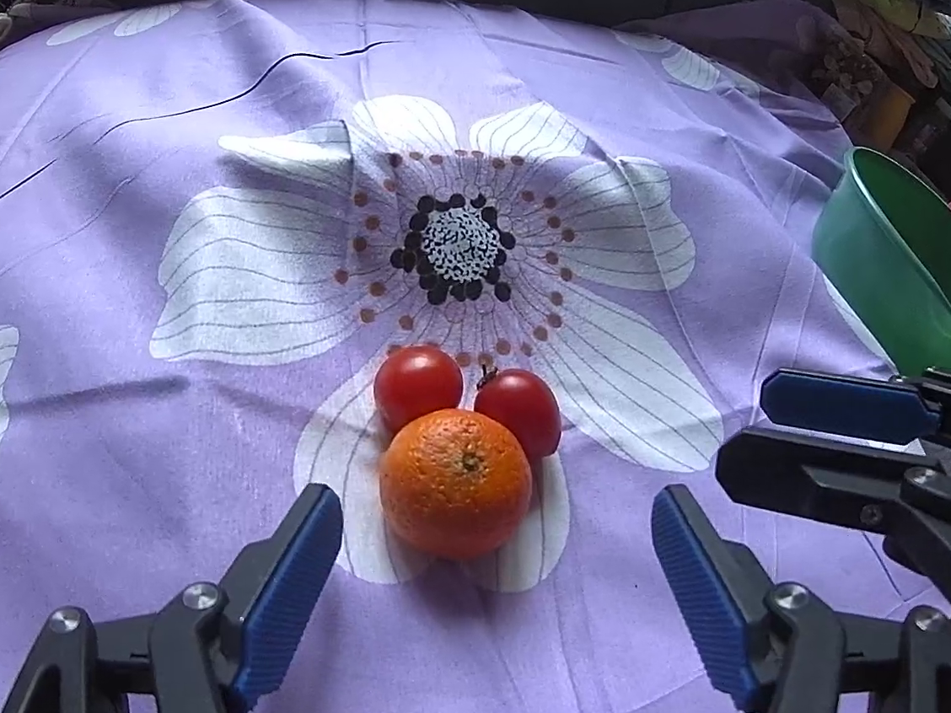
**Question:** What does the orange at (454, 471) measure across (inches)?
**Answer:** 1.6 inches

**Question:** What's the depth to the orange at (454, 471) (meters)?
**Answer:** 0.128 meters

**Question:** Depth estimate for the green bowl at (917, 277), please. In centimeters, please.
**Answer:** 19.2 centimeters

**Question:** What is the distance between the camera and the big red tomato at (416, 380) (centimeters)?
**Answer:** 15.6 centimeters

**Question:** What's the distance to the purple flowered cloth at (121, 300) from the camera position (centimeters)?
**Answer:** 14.4 centimeters

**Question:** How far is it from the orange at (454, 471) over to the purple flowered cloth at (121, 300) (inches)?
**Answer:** 5.2 inches

